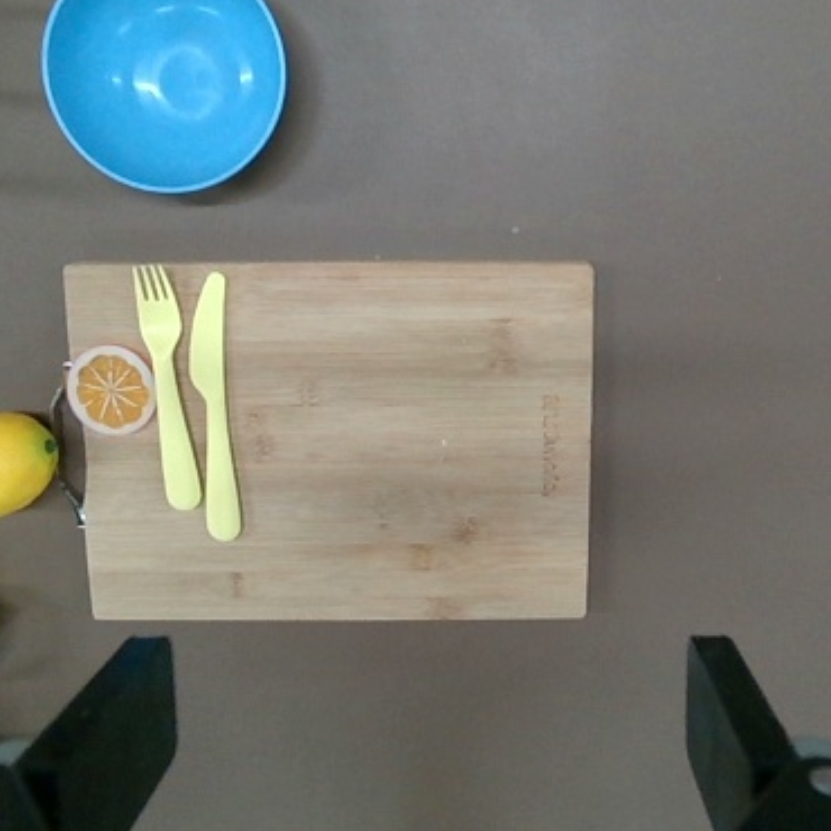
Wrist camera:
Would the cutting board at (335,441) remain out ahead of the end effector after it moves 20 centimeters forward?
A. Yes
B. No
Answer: A
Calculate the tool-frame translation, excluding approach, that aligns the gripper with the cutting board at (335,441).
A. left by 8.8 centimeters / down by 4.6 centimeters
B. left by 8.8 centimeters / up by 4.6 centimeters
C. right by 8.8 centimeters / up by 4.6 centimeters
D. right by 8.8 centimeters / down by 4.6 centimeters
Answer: A
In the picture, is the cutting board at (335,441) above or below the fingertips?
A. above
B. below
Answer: A
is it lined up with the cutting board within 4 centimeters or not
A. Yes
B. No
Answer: B
